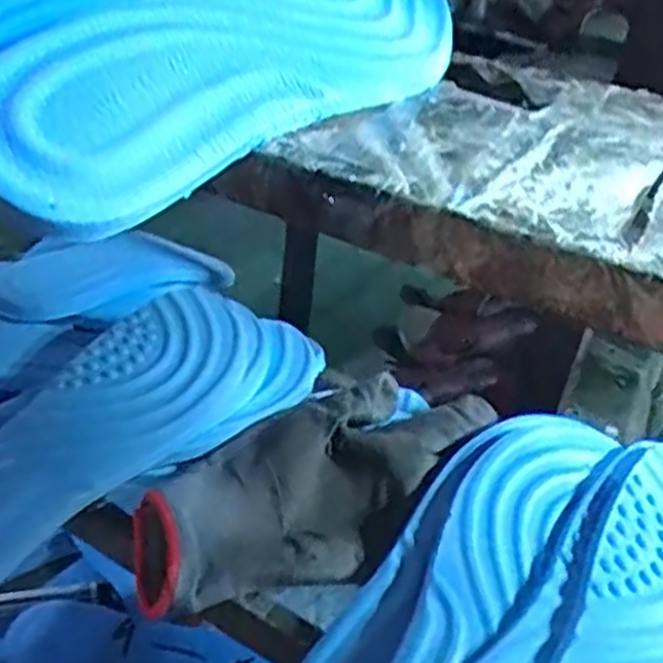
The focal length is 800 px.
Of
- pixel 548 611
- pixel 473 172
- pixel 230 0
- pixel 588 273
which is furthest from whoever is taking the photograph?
pixel 548 611

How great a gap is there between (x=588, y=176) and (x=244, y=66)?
111 millimetres

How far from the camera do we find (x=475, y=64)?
15.12 inches

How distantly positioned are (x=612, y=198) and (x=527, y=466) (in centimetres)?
19.4

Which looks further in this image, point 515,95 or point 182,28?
point 515,95

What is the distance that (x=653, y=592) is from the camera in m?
0.350

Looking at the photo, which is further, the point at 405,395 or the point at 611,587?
the point at 405,395

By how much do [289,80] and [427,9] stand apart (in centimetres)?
13.0

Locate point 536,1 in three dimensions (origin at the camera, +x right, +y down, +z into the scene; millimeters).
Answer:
(206, -332, 822)

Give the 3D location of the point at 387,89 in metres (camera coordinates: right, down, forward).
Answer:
(0.020, -0.088, 0.296)

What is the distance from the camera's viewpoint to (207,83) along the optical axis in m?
0.239

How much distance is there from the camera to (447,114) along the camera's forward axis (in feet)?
0.964

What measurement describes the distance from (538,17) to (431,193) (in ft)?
2.190

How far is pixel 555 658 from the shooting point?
30.8 centimetres

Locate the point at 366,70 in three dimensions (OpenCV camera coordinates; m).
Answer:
(0.012, -0.094, 0.291)

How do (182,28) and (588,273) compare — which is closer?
(588,273)

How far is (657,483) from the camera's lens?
0.399 metres

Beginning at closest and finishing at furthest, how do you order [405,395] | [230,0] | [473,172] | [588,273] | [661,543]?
[588,273] → [473,172] → [230,0] → [661,543] → [405,395]

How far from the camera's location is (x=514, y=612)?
33.0cm

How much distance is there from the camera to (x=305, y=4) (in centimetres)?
30.5

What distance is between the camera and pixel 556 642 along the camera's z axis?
31.9 cm

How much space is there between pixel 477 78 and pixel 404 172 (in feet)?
0.548

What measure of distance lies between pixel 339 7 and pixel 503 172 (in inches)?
4.62
